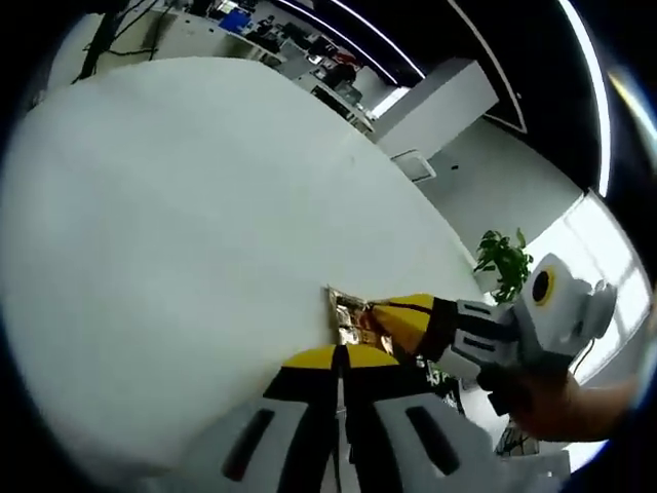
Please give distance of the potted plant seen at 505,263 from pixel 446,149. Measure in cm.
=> Approximately 324.9 centimeters.
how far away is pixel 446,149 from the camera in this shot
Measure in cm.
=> Approximately 316.6 centimeters.
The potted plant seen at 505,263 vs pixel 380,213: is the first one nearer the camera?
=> No.
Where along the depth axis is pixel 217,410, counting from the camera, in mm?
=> Approximately 63 millimeters.
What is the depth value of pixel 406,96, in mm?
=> Approximately 2421 millimeters.
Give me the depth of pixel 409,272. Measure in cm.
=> Approximately 28.8 centimeters.
